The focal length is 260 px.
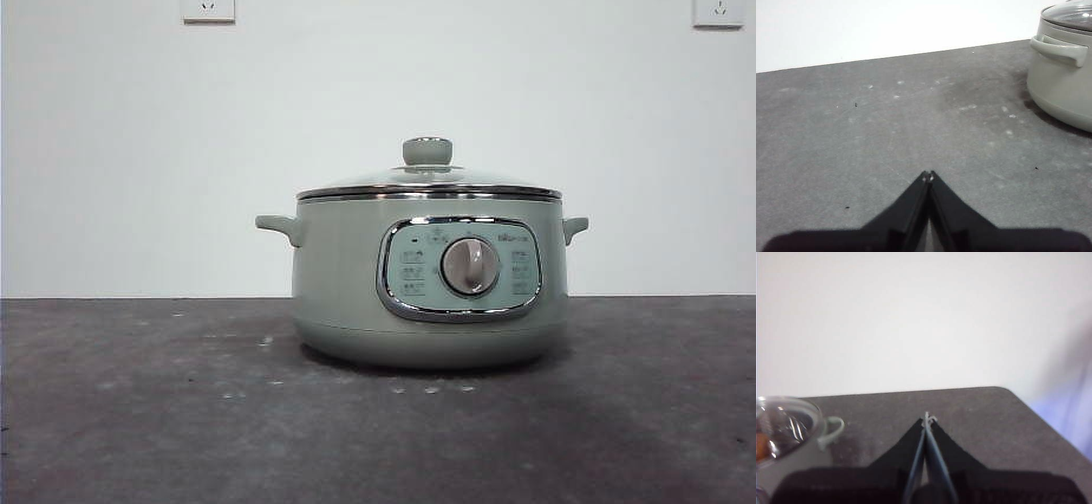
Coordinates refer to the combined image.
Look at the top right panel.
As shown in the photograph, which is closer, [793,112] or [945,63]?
[793,112]

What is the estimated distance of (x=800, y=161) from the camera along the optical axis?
0.344 meters

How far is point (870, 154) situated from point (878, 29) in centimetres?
45.2

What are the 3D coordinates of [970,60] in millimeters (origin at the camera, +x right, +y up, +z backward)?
(116, 165, -647)

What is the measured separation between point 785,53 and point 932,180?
2.264ft

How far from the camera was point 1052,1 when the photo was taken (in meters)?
0.748

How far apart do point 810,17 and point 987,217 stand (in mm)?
628

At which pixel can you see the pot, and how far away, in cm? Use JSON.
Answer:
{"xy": [1072, 87], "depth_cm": 32.2}

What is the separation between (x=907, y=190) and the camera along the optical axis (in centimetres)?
10.7

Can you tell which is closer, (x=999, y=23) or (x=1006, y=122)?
(x=1006, y=122)

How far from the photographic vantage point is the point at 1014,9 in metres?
0.735

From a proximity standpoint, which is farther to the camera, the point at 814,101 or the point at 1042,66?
the point at 814,101

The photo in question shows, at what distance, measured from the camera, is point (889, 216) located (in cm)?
8.6

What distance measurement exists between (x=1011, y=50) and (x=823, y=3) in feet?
1.606

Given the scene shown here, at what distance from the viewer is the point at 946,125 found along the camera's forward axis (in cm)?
39.4

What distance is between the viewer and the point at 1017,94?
0.470 m

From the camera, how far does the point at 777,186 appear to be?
306mm

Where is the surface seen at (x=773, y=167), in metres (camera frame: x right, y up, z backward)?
(-0.194, -0.053, -0.337)
